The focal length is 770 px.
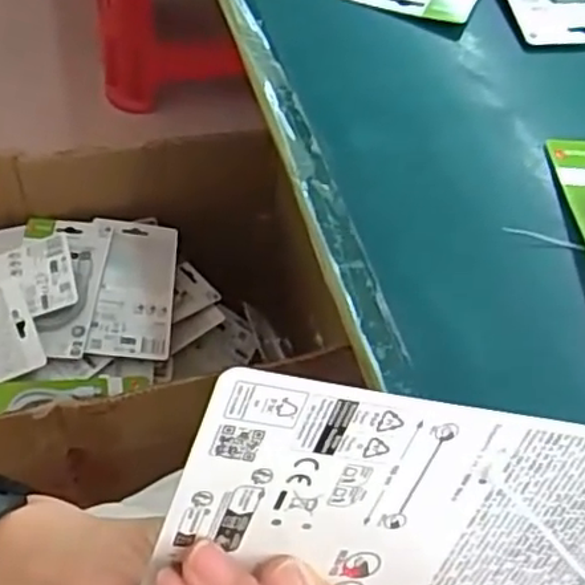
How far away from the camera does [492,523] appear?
23.3 cm

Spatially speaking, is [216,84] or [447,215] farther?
[216,84]

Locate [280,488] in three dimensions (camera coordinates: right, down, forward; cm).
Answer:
(-0.3, 5.3, 21.1)

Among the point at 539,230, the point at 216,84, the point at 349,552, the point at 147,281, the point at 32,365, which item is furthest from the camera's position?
the point at 216,84

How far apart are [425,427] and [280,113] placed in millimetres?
326

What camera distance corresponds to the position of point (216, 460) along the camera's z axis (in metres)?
0.201

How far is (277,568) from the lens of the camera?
0.220 metres

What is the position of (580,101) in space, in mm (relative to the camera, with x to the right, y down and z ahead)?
(197, -131, 529)

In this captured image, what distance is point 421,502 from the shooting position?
22.2 cm

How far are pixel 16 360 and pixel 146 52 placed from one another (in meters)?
0.941

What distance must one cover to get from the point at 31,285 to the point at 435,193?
486 millimetres

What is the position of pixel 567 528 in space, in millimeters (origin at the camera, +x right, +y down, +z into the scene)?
(84, 72, 242)

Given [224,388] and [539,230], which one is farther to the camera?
[539,230]

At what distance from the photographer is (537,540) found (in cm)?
24.4

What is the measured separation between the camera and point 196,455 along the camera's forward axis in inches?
7.80

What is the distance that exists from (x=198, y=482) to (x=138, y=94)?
146.3 cm

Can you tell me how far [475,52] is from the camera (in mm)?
557

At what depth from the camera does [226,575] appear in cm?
21.2

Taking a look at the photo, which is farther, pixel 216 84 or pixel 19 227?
pixel 216 84

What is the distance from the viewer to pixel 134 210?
2.983 feet

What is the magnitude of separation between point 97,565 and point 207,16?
1643mm

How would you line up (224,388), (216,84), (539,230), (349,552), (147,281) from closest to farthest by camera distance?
1. (224,388)
2. (349,552)
3. (539,230)
4. (147,281)
5. (216,84)

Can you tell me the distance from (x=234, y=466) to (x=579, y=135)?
0.394 m
